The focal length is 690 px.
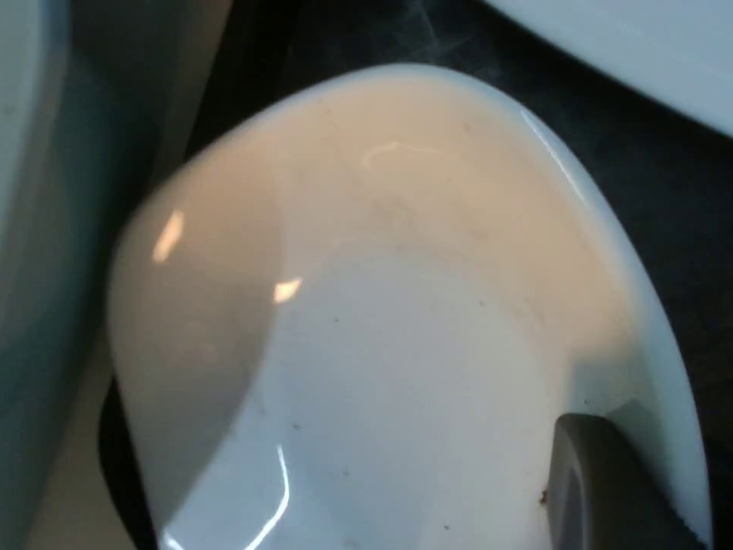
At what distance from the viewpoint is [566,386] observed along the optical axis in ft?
0.396

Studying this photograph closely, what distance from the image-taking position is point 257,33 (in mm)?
152

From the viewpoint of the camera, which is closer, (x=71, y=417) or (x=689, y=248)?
(x=689, y=248)

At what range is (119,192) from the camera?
150 mm

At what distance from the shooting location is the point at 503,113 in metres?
0.117

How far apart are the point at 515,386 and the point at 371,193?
0.045 meters

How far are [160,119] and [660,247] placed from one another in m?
0.109

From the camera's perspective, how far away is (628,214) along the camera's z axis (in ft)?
0.448

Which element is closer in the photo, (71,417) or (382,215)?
(382,215)

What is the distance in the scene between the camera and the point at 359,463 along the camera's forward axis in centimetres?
14.0

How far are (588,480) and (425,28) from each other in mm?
95

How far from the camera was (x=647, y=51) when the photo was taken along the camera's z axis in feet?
0.423

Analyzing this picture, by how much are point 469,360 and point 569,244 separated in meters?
0.031

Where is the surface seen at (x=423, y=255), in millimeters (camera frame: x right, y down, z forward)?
(11, -4, 133)

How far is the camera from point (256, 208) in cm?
13.9

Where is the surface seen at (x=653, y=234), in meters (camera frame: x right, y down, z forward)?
(0.056, -0.008, 0.136)

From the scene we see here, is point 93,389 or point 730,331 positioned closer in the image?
point 730,331
